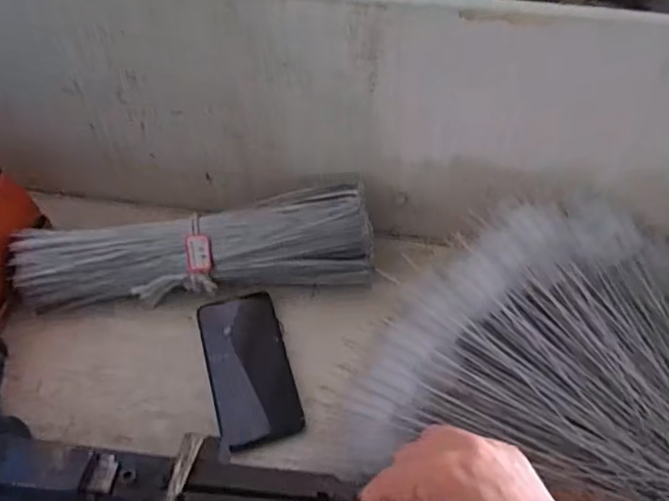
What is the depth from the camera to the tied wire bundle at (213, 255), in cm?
58.5
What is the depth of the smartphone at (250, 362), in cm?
56.0
